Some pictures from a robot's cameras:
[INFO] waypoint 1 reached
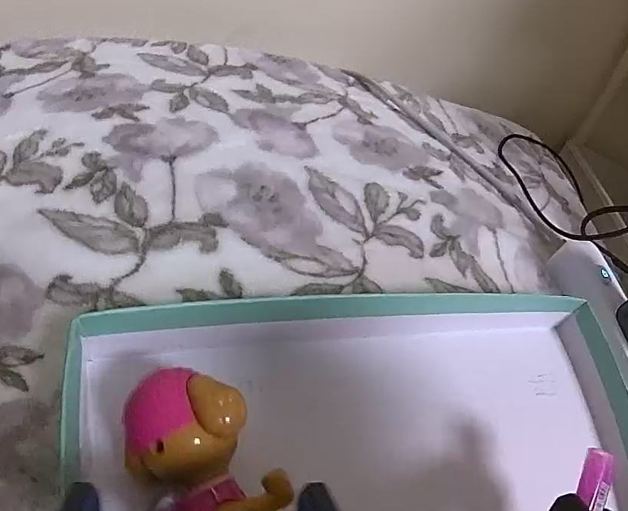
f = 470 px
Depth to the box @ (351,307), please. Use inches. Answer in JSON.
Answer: {"result_in": 7.8}
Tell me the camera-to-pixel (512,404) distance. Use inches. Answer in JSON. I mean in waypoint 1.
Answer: {"result_in": 8.9}
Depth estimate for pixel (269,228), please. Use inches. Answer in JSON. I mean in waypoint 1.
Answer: {"result_in": 9.9}
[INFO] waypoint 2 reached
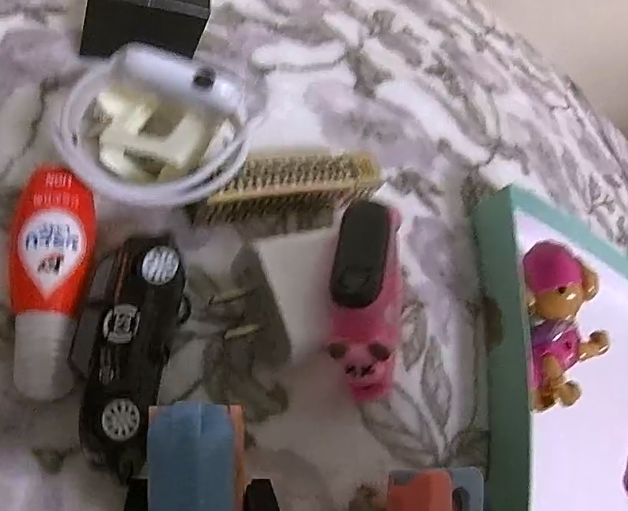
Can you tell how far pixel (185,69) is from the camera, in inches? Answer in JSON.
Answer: {"result_in": 4.7}
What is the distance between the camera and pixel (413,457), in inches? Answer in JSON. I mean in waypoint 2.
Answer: {"result_in": 6.8}
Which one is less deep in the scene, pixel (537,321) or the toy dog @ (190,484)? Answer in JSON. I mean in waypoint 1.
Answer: {"result": "toy dog @ (190,484)"}
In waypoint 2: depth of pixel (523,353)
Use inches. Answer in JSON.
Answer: {"result_in": 7.2}
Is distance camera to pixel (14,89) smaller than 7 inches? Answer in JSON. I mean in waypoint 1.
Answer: {"result": false}
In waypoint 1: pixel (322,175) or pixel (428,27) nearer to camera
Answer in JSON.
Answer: {"result": "pixel (322,175)"}
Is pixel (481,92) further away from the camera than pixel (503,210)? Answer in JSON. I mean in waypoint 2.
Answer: {"result": true}
